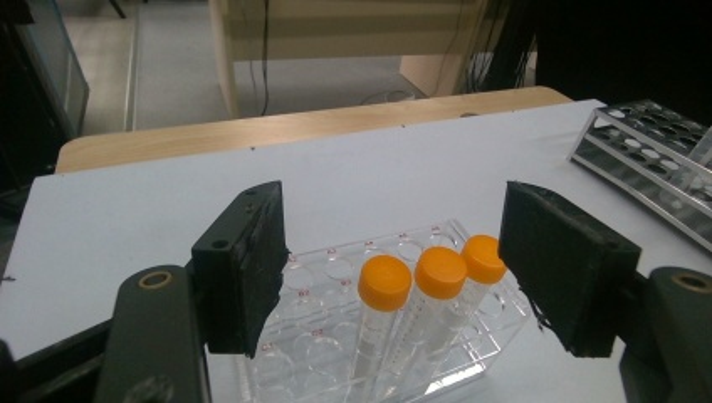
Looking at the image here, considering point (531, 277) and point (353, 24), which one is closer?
point (531, 277)

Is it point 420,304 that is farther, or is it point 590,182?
point 590,182

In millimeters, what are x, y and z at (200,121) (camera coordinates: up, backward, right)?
(378, -1719, -733)

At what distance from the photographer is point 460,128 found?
502 mm

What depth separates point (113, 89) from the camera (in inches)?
73.25

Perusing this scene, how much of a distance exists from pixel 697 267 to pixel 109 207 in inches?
21.42

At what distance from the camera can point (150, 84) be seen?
76.90 inches

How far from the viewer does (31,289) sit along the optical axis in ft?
0.834

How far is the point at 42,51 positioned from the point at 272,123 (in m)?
1.195

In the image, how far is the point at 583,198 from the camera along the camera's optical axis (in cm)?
40.8

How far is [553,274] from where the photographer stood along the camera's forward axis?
0.084 meters

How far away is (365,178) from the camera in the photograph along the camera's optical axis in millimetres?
392

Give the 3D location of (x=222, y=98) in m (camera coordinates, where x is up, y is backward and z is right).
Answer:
(0.546, -1.918, -0.702)

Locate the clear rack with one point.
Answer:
(336, 334)

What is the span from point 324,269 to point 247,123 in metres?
0.340

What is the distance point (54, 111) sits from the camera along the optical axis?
1.177 metres

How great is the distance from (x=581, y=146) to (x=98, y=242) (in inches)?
20.53

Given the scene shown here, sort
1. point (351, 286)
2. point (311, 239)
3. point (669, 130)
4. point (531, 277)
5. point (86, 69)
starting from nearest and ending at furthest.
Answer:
point (531, 277) → point (351, 286) → point (311, 239) → point (669, 130) → point (86, 69)
